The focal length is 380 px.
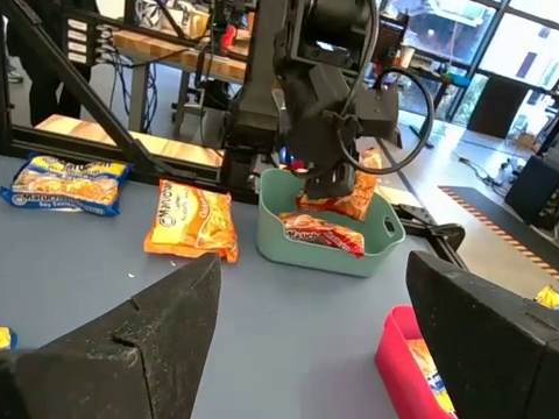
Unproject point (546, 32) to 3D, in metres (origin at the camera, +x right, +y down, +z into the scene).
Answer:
(2.926, -1.942, 4.041)

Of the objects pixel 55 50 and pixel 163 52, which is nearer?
pixel 55 50

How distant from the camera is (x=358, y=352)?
42.1 cm

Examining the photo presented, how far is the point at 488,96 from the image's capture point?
175.16 inches

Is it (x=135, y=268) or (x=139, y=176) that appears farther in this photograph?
(x=139, y=176)

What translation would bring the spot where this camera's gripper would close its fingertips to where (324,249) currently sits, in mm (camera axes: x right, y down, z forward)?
(46, 35, 389)

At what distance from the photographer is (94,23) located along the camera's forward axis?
145.4 cm

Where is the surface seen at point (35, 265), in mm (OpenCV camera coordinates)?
(-258, 60, 406)

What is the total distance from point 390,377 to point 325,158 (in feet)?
0.755

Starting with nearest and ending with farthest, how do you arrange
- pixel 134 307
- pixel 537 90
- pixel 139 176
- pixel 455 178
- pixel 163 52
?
pixel 134 307
pixel 139 176
pixel 163 52
pixel 455 178
pixel 537 90

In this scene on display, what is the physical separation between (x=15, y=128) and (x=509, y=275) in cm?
257.1

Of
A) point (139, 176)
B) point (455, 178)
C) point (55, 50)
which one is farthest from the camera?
point (455, 178)

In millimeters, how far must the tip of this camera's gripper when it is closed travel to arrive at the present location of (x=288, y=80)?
291

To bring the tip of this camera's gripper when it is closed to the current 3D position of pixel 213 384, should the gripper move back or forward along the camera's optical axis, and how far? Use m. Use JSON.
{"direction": "forward", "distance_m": 0.236}

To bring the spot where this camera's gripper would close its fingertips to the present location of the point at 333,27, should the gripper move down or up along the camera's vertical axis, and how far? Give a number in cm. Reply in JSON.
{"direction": "up", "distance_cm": 18.2}

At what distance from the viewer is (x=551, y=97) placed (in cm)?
371.3

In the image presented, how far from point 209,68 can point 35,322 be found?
4.402 feet

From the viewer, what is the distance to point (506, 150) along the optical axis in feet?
14.353

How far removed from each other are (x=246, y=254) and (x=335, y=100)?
26.8 cm

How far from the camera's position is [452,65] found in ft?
14.219

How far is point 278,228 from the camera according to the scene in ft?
1.587

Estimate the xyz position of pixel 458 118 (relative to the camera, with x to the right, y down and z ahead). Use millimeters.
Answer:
(2242, -1146, 4693)

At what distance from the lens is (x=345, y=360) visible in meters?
0.407

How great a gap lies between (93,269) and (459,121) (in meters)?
5.091

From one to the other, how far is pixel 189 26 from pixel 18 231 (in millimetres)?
1390

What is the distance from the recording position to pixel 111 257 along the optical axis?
1.463ft

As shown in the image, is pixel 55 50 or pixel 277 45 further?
pixel 55 50
